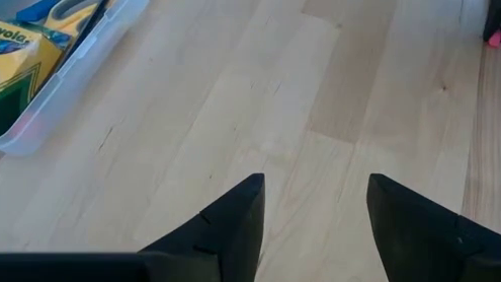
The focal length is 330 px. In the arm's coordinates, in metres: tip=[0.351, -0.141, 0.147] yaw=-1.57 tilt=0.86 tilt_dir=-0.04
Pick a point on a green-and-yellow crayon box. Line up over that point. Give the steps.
Green-and-yellow crayon box: at (9, 56)
Where the gripper would land: (289, 265)
Error right in the image ≈ -0.245 m
Error up in the image ≈ 0.162 m
Image right, in the arm's axes = (cos(yaw), sin(yaw)) = (cos(-1.57), sin(-1.57)) = (0.001, -1.000)
Image up, in the arm's axes = (-sin(yaw), cos(yaw)) = (1.000, 0.001)
Move = error right * image right + error up * image up = -0.245 * (0.001, -1.000) + 0.162 * (1.000, 0.001) = (0.162, 0.245) m
Target = tip + move = (0.351, -0.141) + (0.162, 0.245) = (0.513, 0.104) m
Length of the move = sqrt(0.162^2 + 0.245^2) = 0.294 m
Lined up already (within 0.02 m)? 0.294 >= 0.02, so no
